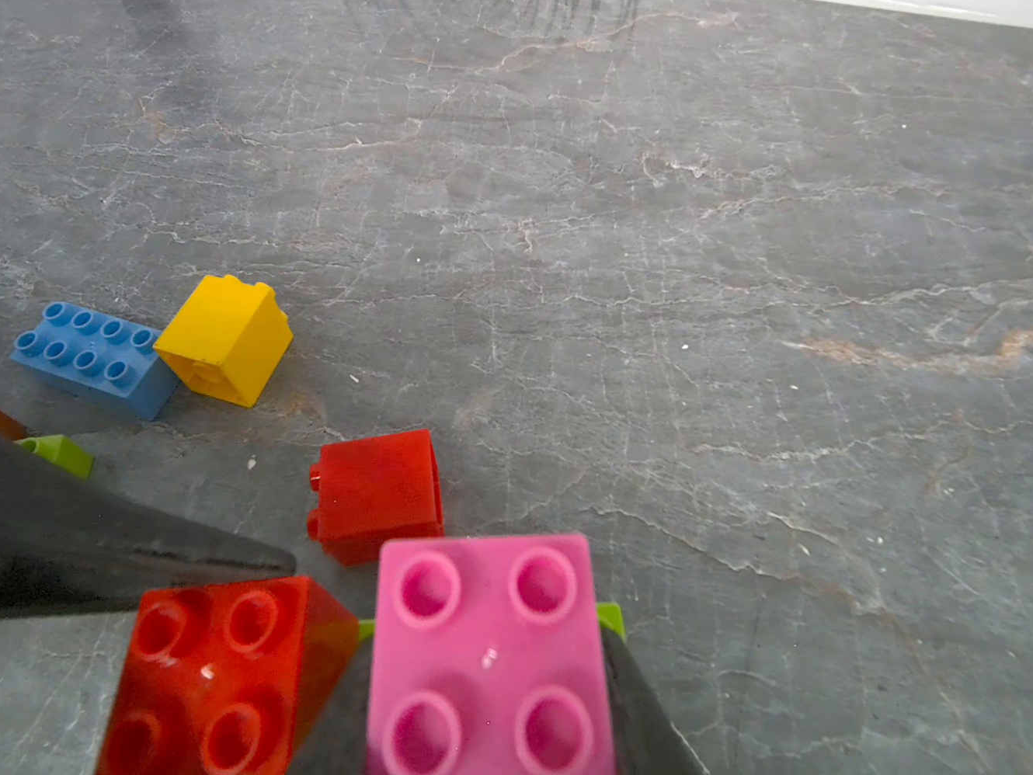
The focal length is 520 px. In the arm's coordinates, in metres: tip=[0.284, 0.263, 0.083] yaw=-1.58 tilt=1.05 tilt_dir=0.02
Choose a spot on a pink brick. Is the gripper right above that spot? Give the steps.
Pink brick: pixel (488, 675)
Spot straight below the gripper: (490, 660)
Offset right in the picture ≈ 0.001 m
Offset up in the picture ≈ -0.004 m
Picture right, in the arm's axes = (cos(yaw), sin(yaw)) = (cos(-1.58), sin(-1.58)) = (-0.009, -1.000)
Picture up, in the arm's axes = (-sin(yaw), cos(yaw)) = (1.000, -0.009)
Move = offset right × picture right + offset up × picture up = 0.001 × (-0.009, -1.000) + (-0.004) × (1.000, -0.009) = (-0.004, -0.001) m
New position = tip + move = (0.284, 0.263) + (-0.004, -0.001) = (0.280, 0.262) m
Length of the move = √((-0.004)² + (-0.001)²) = 0.004 m
Lined up (within 0.02 m)? 0.004 < 0.02, so yes
